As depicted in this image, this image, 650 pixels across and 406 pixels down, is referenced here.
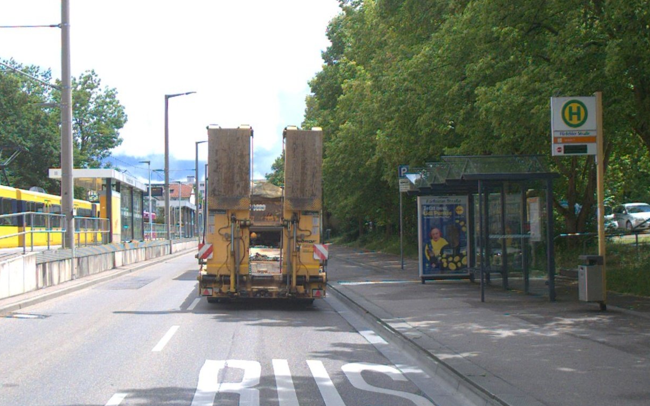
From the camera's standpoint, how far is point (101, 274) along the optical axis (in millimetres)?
27361

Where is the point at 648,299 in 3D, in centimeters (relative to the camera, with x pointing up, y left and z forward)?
(-167, -586, 1605)

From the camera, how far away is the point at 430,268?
22.5 meters

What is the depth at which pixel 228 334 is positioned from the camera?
516 inches

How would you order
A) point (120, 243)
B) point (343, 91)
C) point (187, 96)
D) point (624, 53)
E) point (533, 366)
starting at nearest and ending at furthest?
point (533, 366) → point (624, 53) → point (120, 243) → point (343, 91) → point (187, 96)

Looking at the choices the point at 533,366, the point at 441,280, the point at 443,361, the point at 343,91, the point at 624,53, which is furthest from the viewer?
the point at 343,91

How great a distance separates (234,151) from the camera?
53.6 feet

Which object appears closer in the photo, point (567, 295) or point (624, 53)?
point (624, 53)

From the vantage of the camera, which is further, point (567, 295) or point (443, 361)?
point (567, 295)

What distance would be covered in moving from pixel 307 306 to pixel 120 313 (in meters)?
4.18

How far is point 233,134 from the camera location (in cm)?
1637

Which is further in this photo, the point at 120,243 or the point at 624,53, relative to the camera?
the point at 120,243

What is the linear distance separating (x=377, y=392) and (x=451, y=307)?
23.7 ft

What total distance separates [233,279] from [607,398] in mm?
10052

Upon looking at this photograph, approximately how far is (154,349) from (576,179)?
1989 centimetres

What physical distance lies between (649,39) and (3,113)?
187ft

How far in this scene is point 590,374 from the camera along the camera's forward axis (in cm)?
833

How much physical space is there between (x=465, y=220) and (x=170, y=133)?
33.9 m

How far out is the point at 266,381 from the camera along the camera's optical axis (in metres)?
8.90

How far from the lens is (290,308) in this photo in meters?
17.2

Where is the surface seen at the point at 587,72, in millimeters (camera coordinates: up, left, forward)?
(2383, -5014, 17013)

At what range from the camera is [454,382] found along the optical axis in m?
8.81

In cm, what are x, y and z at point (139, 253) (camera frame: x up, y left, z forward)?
(-213, 829, 3810)
